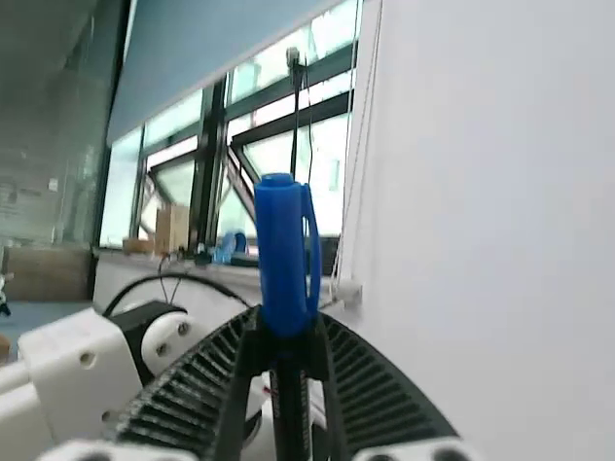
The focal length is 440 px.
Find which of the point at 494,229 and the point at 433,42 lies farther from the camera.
point at 433,42
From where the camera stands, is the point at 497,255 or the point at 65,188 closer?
point at 497,255
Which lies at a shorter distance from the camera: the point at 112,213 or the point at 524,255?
point at 524,255
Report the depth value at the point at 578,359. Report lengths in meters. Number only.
0.454
